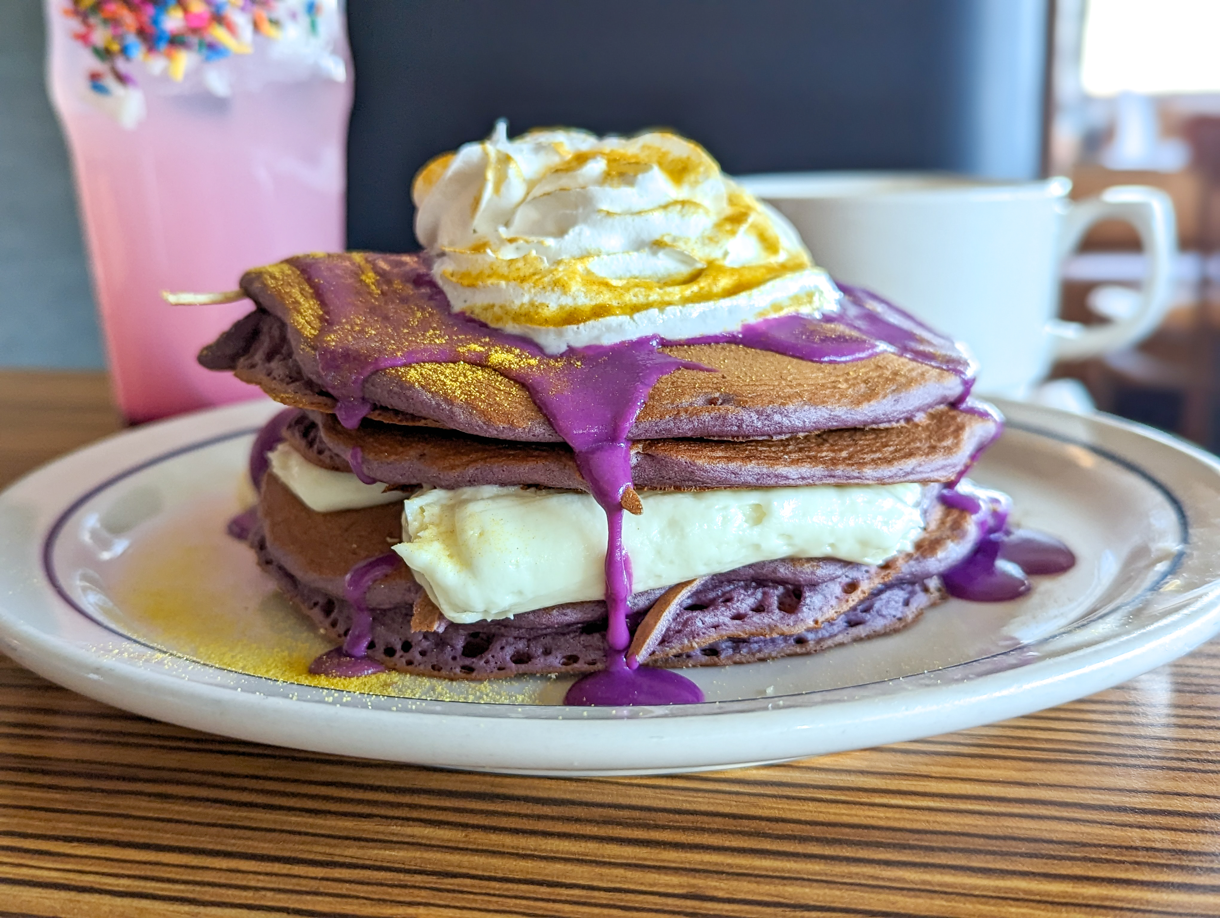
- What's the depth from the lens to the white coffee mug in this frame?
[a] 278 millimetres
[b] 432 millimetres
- [b] 432 millimetres
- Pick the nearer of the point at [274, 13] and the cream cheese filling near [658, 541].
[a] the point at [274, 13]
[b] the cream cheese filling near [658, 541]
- [b] the cream cheese filling near [658, 541]
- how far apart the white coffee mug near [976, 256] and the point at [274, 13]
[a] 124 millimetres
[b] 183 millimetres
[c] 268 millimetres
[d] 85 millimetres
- [b] 183 millimetres
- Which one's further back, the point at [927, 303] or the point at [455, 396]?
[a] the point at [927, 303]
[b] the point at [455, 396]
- [a] the point at [927, 303]
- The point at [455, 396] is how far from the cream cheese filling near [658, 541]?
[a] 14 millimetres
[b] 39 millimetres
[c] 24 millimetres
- [b] 39 millimetres
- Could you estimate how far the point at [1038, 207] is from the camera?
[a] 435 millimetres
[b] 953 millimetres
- [a] 435 millimetres
